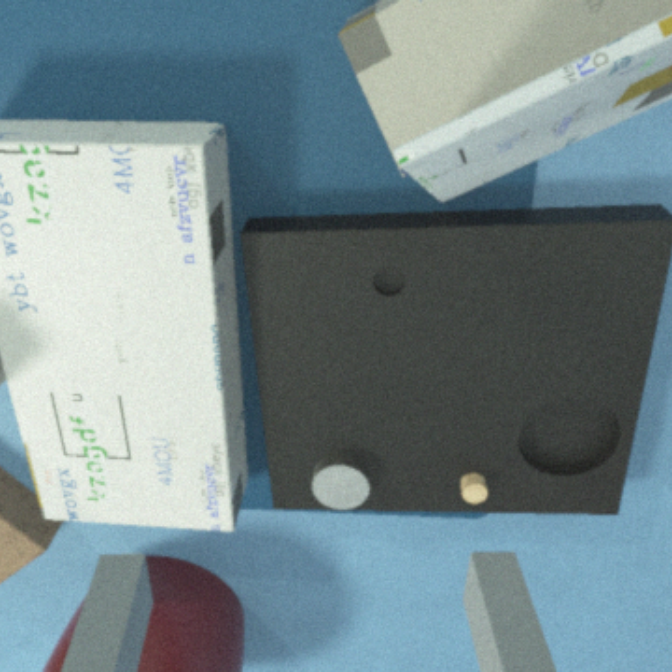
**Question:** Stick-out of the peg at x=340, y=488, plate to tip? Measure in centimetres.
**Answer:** 1

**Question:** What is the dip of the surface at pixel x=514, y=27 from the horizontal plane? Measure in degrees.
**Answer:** 0

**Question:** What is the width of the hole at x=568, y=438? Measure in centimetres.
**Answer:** 4

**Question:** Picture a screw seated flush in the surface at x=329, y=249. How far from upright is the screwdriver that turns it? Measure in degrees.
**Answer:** 0

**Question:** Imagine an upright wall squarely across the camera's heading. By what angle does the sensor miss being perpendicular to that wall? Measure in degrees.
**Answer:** 29

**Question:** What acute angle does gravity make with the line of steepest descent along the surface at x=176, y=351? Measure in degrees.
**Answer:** 90

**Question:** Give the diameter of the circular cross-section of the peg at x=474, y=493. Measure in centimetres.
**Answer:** 1

